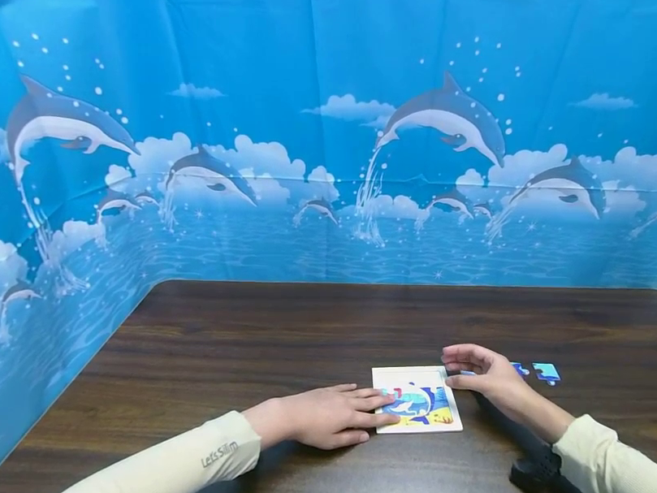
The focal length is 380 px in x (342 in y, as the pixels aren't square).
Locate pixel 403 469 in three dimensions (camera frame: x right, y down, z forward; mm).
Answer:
(88, 289, 445)

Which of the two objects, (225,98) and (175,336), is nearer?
(225,98)

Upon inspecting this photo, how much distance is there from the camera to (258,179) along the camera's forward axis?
25.92 inches

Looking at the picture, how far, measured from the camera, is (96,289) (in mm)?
661

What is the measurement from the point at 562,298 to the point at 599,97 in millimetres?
389

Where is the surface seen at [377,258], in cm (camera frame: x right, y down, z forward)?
(9.4, 2.5, 72.7)

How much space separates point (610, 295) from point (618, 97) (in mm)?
402

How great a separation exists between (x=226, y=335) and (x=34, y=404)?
0.845ft

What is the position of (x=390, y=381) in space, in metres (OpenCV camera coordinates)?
(0.091, 0.217, 0.552)

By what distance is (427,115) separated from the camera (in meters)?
0.559

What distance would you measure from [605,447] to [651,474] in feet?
0.121

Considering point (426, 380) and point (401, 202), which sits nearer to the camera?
point (426, 380)

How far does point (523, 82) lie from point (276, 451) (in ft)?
2.099

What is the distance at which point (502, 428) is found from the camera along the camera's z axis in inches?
18.83

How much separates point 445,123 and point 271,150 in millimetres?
275

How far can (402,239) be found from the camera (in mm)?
697

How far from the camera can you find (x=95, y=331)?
658 mm

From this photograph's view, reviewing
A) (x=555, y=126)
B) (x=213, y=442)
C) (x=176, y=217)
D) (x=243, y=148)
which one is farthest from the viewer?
(x=176, y=217)

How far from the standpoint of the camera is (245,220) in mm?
712

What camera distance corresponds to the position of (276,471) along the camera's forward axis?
470 millimetres

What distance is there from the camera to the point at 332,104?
1.837ft

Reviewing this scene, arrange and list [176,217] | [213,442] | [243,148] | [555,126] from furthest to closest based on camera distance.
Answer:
[176,217] → [243,148] → [555,126] → [213,442]

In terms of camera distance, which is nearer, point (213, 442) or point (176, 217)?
point (213, 442)
